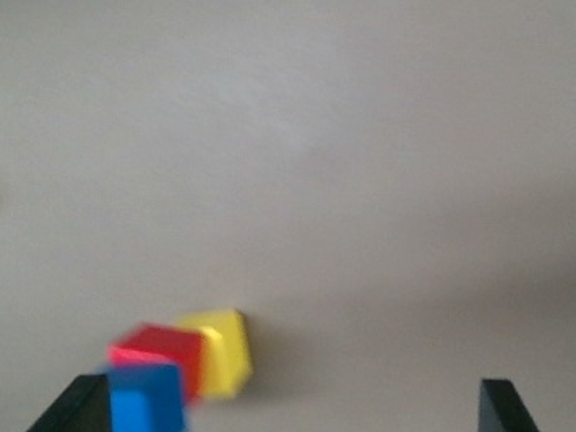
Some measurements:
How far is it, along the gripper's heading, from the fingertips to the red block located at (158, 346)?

25.4 centimetres.

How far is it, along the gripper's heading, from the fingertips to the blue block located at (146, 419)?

18.6 centimetres.

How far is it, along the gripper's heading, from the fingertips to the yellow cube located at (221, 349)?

28.0 centimetres.

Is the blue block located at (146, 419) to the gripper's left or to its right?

Left.

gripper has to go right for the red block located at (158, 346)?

No.

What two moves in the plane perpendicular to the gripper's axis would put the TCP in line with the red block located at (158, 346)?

Left by 11.3 centimetres / down by 9.3 centimetres.

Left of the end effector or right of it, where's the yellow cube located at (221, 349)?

Left.

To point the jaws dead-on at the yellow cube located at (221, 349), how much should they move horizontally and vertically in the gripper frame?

Left by 7.5 centimetres / down by 10.6 centimetres.

